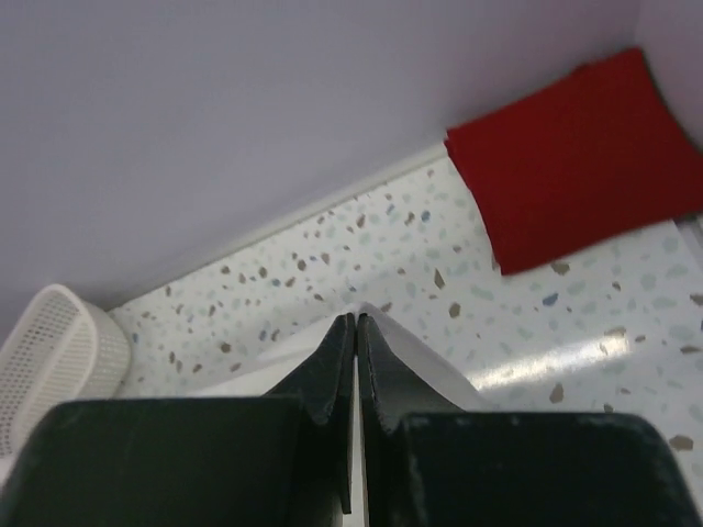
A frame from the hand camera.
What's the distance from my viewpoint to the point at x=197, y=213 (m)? Around 0.651 m.
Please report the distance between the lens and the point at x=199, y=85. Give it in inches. About 17.6 in from the camera.
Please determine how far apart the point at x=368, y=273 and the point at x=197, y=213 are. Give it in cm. I'd say 27.9 cm.
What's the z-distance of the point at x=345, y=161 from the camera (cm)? Roughly 61.4 cm.
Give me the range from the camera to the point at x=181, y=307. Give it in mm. Depth: 726 mm.
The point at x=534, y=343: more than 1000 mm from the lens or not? no
